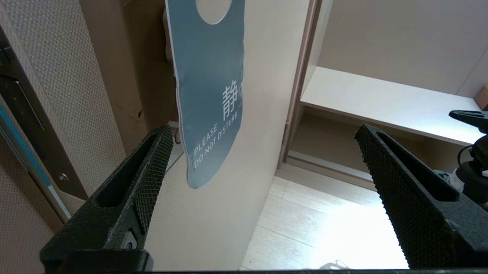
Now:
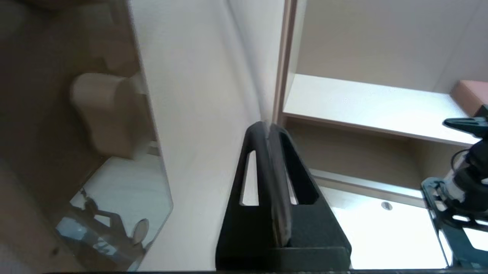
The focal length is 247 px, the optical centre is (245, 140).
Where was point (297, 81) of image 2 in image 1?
[317, 73]
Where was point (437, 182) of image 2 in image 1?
[441, 174]
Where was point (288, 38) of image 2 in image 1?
[311, 29]
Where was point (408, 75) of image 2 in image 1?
[430, 75]
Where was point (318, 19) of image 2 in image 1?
[343, 13]
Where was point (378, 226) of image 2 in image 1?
[383, 220]
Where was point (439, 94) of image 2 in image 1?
[462, 97]
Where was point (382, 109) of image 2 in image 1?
[399, 106]
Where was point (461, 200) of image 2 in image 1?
[461, 190]
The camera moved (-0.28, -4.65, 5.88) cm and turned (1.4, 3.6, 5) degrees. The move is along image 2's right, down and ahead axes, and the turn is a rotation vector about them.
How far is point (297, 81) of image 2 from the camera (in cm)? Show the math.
Match in image 1: (317, 73)
Lens distortion: small
With the camera's turn undone = (317, 73) rotated by (-1.4, -3.6, -5) degrees = (294, 75)
Parallax in y = 75 - 81 = -6 px, too small to triangulate
Depth ≈ 144.9 cm
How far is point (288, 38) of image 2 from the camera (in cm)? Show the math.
Match in image 1: (311, 29)
Lens distortion: small
With the camera's turn undone = (311, 29) rotated by (-1.4, -3.6, -5) degrees = (285, 33)
Parallax in y = 33 - 38 = -5 px, too small to triangulate
Depth ≈ 93.3 cm
